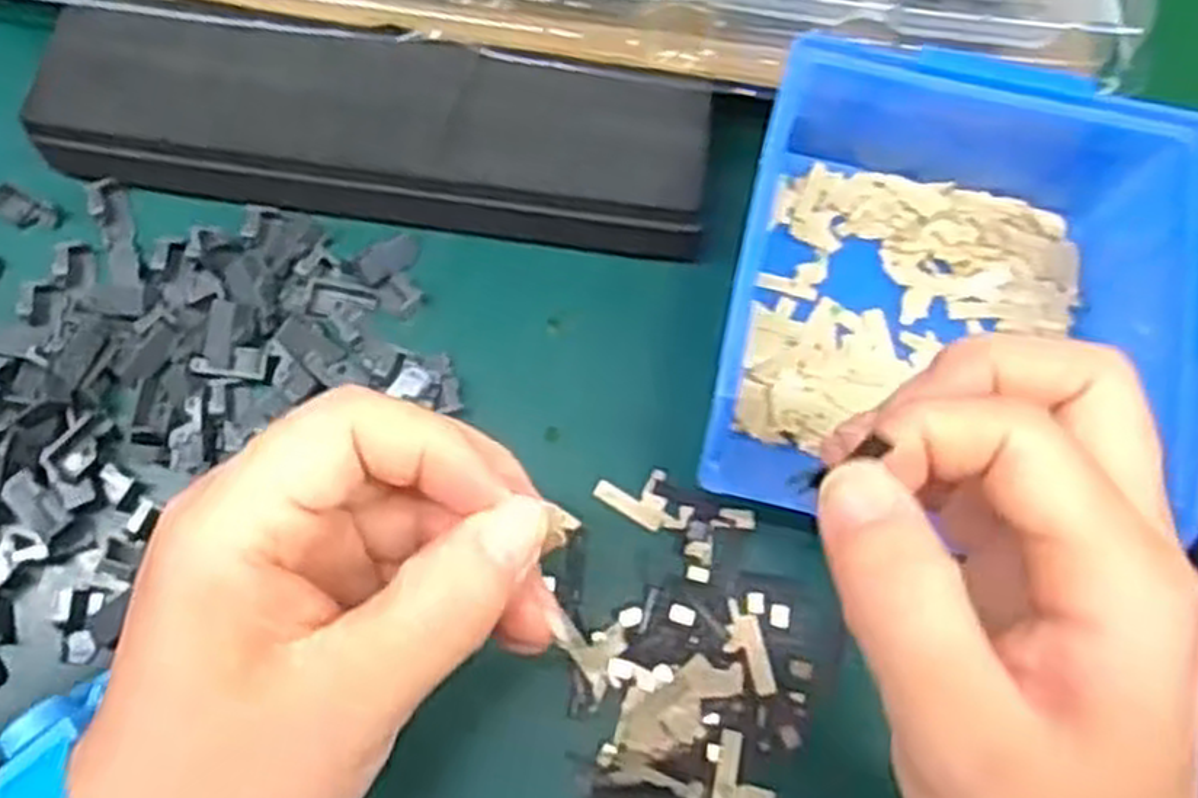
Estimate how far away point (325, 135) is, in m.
0.331
